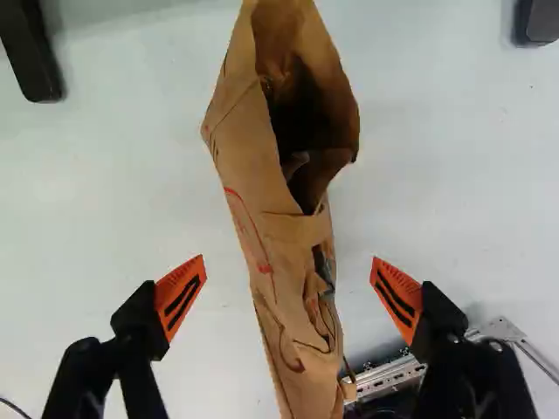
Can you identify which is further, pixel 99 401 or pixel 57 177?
pixel 57 177

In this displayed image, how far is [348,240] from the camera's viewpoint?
0.451 metres

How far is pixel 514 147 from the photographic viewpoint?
0.382m

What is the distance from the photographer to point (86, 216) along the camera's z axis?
1.497 feet

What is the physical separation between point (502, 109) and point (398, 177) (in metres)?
0.214

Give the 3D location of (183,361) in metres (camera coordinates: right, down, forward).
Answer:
(-0.293, 0.409, 0.582)

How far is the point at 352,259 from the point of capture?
0.465 m

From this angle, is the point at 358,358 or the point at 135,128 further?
the point at 358,358

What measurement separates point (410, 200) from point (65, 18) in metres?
0.724

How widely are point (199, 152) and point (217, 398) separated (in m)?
0.715

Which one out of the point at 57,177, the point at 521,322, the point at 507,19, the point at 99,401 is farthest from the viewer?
the point at 521,322

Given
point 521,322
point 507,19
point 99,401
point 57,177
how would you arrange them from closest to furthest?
point 99,401 < point 507,19 < point 57,177 < point 521,322

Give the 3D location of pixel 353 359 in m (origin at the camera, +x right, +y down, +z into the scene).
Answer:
(0.178, 0.384, 0.558)

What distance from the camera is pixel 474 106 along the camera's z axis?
0.363 m

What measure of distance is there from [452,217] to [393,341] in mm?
348

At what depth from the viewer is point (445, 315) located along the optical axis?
11.6cm

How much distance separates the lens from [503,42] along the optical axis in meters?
0.329

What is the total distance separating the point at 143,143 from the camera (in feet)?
1.323

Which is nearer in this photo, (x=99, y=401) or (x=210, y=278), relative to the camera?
(x=99, y=401)

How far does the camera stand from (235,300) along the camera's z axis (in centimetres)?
51.1

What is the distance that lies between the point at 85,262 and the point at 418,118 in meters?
0.791

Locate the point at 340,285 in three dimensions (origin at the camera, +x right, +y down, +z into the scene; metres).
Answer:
(0.123, 0.159, 0.488)

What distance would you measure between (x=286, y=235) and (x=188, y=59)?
1.317 feet
